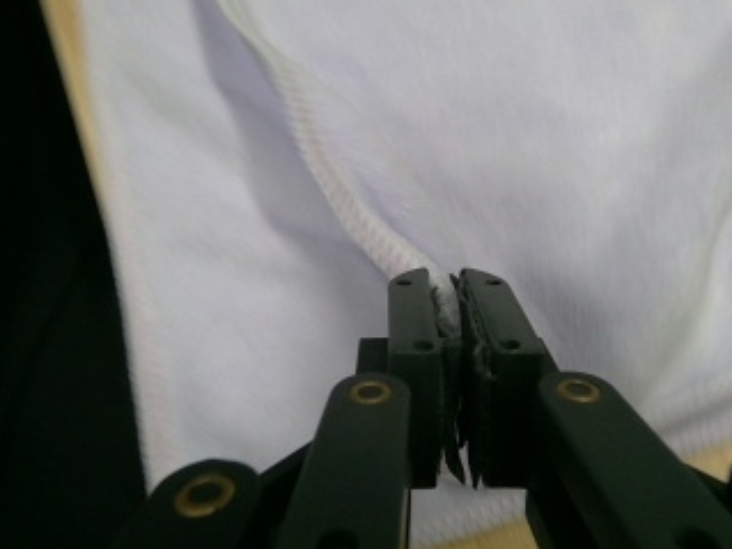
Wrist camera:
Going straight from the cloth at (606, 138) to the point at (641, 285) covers 5.7 cm.
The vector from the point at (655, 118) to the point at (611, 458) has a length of 16.7 cm.
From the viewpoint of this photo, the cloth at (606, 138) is 18.1 cm away.
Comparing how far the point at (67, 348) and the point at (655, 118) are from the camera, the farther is the point at (67, 348).
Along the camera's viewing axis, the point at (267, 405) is 17.7 cm out.
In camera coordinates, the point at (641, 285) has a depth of 16.6 cm.
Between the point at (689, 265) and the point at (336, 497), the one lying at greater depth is the point at (689, 265).
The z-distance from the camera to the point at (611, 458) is 5.8 cm.
